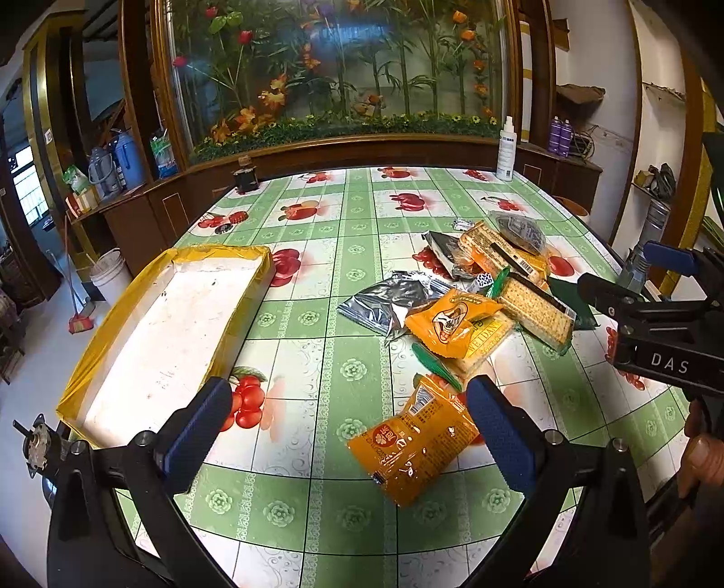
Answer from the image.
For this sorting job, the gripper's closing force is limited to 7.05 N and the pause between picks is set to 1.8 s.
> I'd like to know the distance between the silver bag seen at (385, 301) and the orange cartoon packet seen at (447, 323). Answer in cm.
Roughly 6.5 cm
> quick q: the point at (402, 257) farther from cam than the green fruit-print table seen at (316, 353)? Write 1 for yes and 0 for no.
1
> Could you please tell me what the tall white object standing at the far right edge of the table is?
A white pump bottle
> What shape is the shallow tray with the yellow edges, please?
Rectangular
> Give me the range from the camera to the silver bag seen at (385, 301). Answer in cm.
Roughly 26.7 cm
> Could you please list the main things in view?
Snack packets, shallow tray, covered table, bottles, robot arms
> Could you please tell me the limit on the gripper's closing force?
The gripper's closing force is limited to 7.05 N.
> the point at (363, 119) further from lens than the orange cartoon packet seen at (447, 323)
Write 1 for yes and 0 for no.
1
